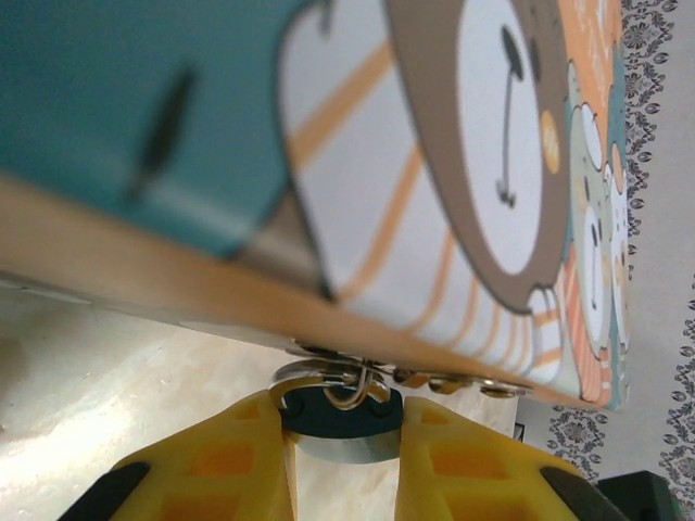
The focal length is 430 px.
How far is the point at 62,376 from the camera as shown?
0.097 metres

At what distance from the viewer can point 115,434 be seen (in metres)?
0.109

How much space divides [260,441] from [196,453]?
0.034 ft

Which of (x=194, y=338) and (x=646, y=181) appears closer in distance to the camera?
(x=194, y=338)

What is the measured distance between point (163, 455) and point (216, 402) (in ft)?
0.237

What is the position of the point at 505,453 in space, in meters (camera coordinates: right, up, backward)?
(0.027, -0.030, -0.068)

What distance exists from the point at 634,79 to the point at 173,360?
2.132ft

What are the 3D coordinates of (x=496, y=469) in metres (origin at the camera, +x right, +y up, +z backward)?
(0.024, -0.032, -0.066)

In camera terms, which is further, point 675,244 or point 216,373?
point 675,244

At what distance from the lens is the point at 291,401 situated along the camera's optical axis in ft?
0.277

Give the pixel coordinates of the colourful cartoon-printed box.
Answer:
(467, 163)

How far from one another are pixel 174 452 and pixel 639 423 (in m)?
0.677

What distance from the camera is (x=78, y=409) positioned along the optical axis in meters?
0.101

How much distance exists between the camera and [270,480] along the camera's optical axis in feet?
0.199

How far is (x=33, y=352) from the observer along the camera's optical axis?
9.1 cm

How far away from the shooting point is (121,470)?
63mm

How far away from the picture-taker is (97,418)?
0.345ft

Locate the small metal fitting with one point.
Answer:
(434, 382)

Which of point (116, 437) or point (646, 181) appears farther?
point (646, 181)
